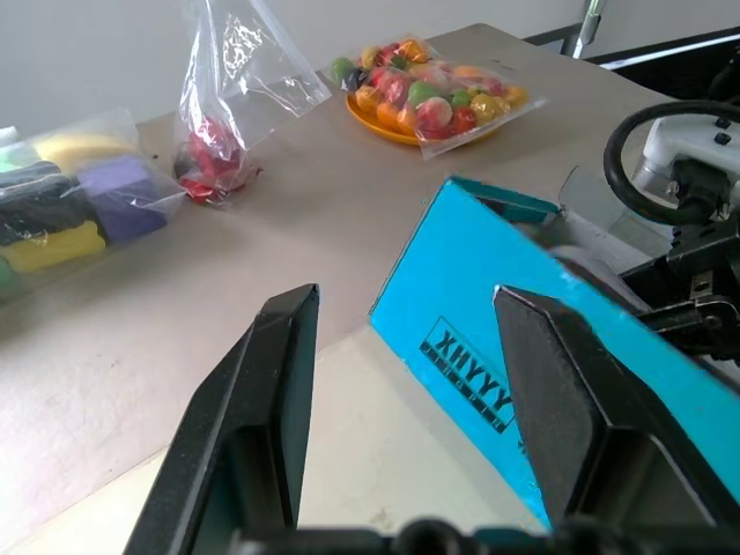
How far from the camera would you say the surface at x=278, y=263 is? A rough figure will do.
About 34 centimetres from the camera.
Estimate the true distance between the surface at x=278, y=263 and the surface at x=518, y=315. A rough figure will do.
It's about 27 centimetres.
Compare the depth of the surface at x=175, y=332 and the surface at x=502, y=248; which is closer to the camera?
The surface at x=502, y=248 is the nearer one.
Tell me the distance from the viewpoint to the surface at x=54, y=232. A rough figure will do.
31 centimetres, roughly.
